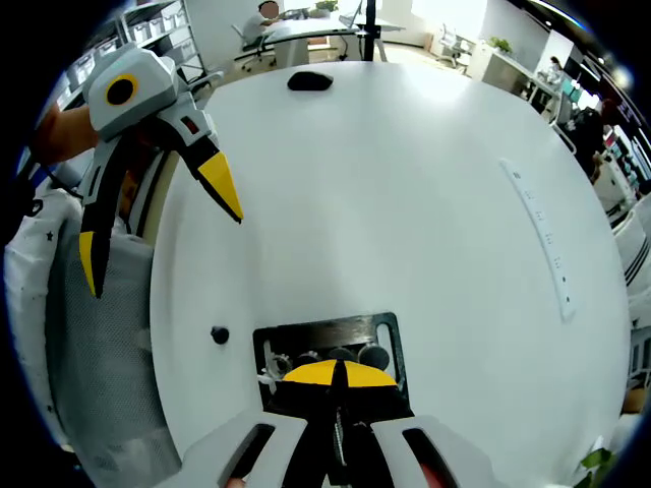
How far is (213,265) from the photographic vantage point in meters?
0.22

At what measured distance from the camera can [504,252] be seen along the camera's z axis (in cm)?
21.9

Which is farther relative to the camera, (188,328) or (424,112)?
(424,112)

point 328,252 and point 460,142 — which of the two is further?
point 460,142

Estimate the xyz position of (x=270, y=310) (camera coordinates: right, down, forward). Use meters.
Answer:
(-0.064, 0.049, 0.201)

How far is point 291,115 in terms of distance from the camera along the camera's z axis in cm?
30.8

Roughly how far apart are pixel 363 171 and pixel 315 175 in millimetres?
61

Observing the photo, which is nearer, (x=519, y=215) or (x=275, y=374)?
(x=275, y=374)

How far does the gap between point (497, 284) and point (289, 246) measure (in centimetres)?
24.7

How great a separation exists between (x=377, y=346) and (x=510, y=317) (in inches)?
7.53

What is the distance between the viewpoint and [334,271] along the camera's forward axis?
0.21 m

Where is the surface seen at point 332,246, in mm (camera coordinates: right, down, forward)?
(-4, -15, 223)

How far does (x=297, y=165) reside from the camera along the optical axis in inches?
10.35

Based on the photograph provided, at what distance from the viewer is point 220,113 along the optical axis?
0.33 meters

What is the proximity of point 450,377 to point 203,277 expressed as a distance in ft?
0.94

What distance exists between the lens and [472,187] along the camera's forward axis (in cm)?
25.2

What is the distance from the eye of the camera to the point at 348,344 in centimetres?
14.8

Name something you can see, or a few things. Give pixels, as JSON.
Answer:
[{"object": "white strip", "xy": [545, 238]}]
